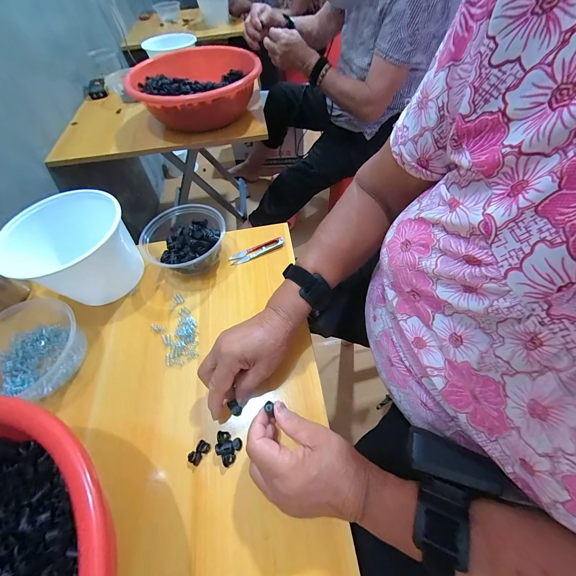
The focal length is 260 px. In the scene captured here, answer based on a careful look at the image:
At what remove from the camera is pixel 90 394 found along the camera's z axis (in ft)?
1.155

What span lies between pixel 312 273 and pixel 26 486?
381mm

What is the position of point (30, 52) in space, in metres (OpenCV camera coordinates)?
(-0.652, -0.596, 0.657)

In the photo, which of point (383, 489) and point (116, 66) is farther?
point (116, 66)

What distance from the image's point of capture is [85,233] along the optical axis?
14.77 inches

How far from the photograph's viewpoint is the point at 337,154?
2.781 ft

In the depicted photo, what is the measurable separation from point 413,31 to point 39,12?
925 mm

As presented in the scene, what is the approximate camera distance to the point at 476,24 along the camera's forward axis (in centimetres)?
17.2

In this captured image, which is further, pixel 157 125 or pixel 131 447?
pixel 157 125

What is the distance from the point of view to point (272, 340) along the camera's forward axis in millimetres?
303

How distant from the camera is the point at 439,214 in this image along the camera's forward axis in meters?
0.206

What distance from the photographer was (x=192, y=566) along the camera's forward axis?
0.259m

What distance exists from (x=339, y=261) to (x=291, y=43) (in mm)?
671

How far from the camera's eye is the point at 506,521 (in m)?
0.191

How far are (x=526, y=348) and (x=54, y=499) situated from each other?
0.442 meters

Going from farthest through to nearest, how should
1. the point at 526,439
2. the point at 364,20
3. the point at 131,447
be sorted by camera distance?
the point at 364,20 → the point at 131,447 → the point at 526,439

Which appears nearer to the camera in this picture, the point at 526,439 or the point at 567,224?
the point at 567,224

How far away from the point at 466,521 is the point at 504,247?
0.683 feet

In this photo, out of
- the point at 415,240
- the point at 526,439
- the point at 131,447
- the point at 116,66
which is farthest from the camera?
the point at 116,66

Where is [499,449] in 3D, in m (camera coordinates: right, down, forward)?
(0.164, 0.125, 0.201)

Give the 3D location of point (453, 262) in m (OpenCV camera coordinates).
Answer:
(0.126, -0.020, 0.197)

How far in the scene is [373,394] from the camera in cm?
77.9

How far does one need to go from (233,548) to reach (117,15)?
5.527ft
